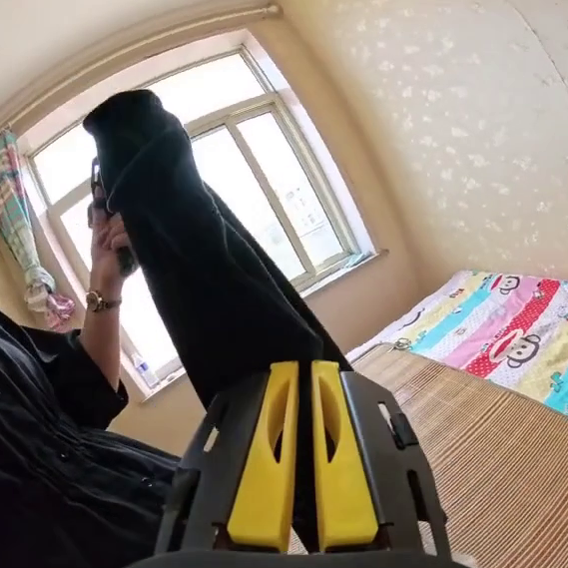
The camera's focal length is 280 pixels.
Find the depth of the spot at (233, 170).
7.8 feet
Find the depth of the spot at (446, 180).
5.9 feet
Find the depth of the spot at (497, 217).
5.0 feet
